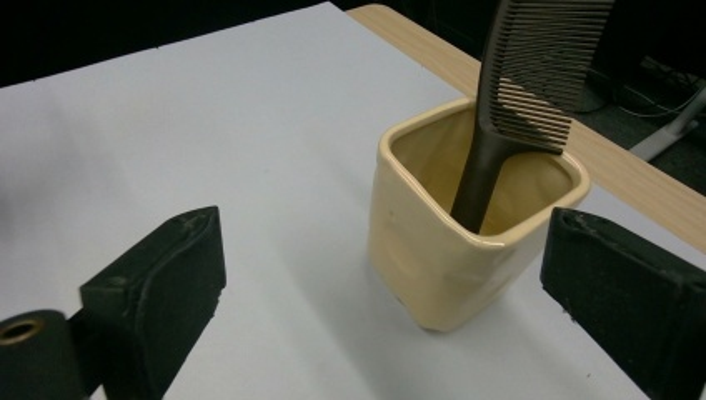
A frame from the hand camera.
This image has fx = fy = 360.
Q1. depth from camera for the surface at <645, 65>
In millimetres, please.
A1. About 1589 millimetres

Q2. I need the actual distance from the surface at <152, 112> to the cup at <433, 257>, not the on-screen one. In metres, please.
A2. About 0.323 metres

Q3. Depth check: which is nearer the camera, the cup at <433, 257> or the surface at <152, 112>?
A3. The cup at <433, 257>

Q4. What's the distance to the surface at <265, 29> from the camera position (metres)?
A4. About 0.469 metres

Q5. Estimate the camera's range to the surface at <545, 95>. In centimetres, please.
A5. About 18.0 centimetres

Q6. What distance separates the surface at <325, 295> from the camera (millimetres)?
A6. About 242 millimetres

